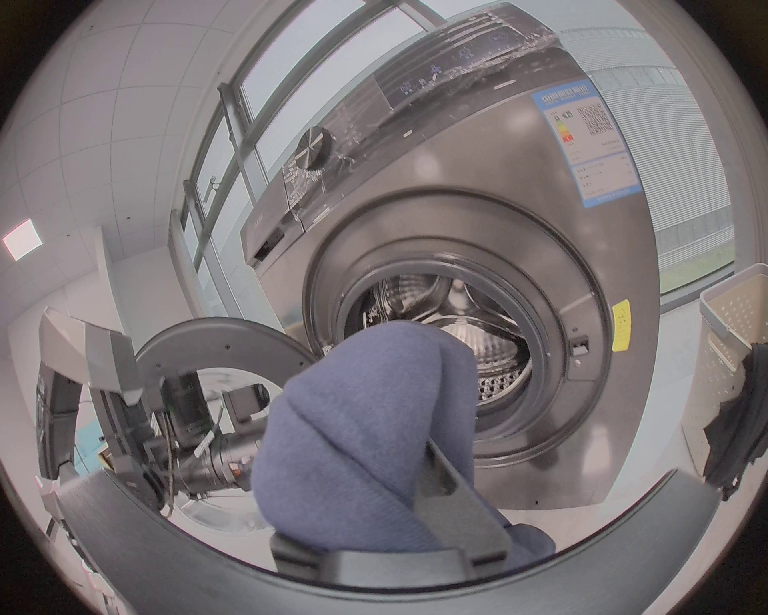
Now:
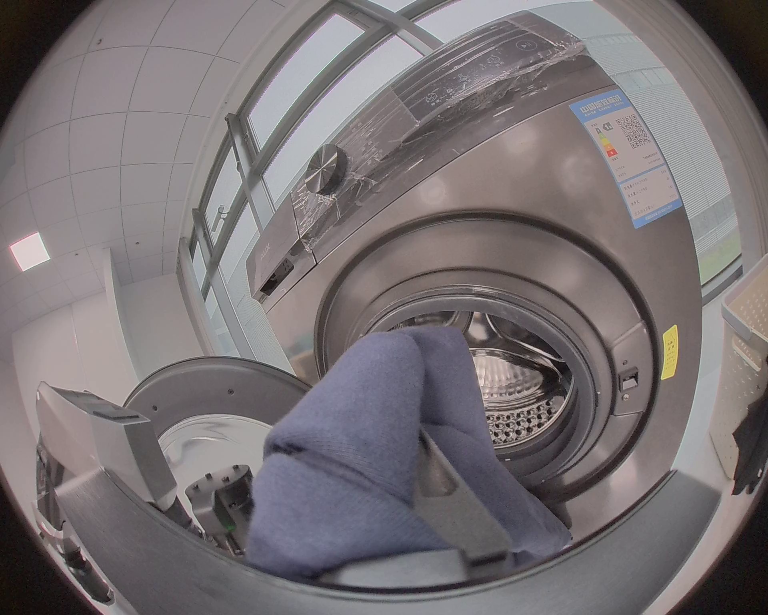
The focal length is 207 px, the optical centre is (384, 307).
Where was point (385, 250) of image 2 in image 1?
[364, 220]
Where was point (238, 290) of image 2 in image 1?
[231, 259]
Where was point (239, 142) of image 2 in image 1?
[231, 112]
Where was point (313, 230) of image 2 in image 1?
[302, 201]
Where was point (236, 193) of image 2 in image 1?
[228, 164]
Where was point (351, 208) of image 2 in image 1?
[334, 183]
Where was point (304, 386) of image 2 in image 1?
[294, 344]
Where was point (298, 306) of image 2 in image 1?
[288, 271]
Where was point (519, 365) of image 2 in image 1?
[497, 335]
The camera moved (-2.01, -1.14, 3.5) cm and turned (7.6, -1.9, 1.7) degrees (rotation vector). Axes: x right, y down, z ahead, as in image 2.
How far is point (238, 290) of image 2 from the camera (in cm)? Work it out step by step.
In image 1: (231, 259)
Lens distortion: too large to triangulate
Estimated depth ≈ 193.5 cm
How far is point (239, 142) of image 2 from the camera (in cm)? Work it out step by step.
In image 1: (231, 112)
Lens distortion: too large to triangulate
Estimated depth ≈ 127.7 cm
